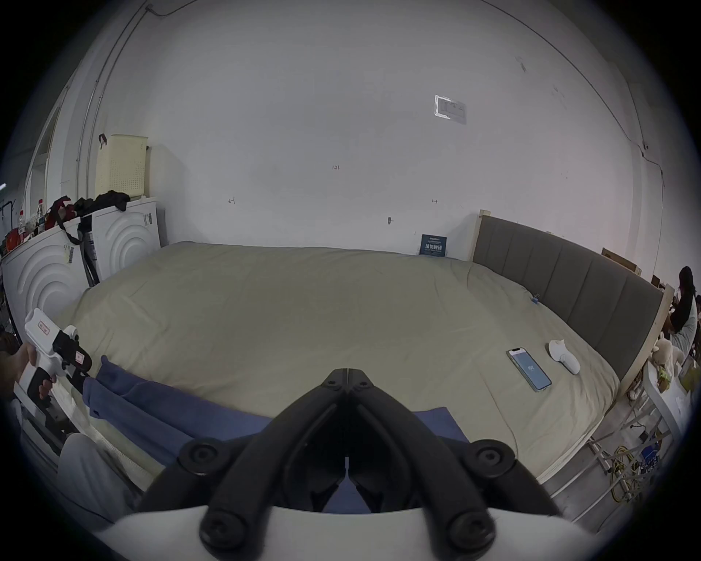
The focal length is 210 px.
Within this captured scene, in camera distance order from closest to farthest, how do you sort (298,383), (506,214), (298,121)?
(298,383), (298,121), (506,214)

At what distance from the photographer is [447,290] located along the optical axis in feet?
2.345

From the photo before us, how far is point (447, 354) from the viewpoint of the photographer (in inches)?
16.38

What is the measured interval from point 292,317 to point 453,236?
115.0 centimetres

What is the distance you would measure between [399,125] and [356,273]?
90.9cm

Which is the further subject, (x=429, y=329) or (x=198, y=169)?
(x=198, y=169)

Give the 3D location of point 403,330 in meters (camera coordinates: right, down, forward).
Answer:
(0.132, 0.122, 0.491)

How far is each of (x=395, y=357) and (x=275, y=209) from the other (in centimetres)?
106.7

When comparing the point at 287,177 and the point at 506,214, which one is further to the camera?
the point at 506,214

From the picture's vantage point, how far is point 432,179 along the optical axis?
108.3 centimetres

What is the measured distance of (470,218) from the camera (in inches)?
46.24

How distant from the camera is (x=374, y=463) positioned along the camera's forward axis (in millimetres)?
64

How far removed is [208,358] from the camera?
33.3 cm

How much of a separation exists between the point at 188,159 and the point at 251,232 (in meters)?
0.726

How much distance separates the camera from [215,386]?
0.919ft

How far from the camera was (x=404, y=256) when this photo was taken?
1.096m

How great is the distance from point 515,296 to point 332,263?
2.590ft

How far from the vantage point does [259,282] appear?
0.658 meters

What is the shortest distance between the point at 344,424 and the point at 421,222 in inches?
49.65

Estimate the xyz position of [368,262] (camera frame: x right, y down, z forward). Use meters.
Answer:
(0.086, -0.086, 0.958)

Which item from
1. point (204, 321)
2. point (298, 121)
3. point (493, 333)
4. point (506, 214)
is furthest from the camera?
point (506, 214)

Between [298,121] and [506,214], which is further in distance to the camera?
[506,214]

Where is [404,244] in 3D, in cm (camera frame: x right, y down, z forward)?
(33.3, -22.2, 123.6)
